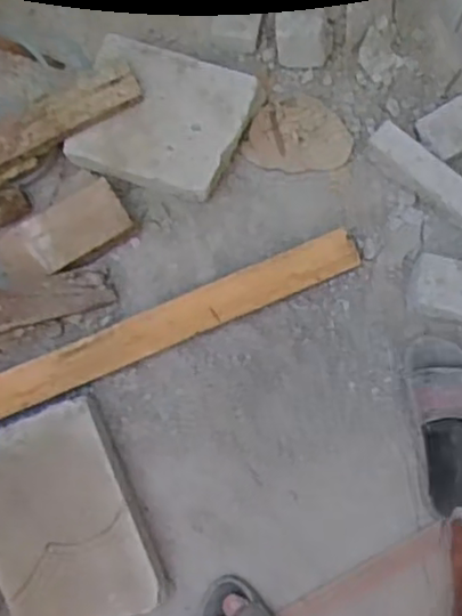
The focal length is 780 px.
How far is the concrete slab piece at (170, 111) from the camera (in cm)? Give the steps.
Endpoints: (96, 55), (256, 106)
Real size: about 26.2 cm
Size in the image = sqrt((256 - 96)^2 + (106 - 55)^2) = 168 px
Distance = focal length * real size / size in the image = 780 * 26.2 / 168 = 121.6 cm
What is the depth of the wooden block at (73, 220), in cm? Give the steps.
Endpoints: (4, 268), (121, 202)
Real size: about 20.6 cm
Size in the image = sqrt((121 - 4)^2 + (268 - 202)^2) = 134 px
Distance = focal length * real size / size in the image = 780 * 20.6 / 134 = 119.9 cm
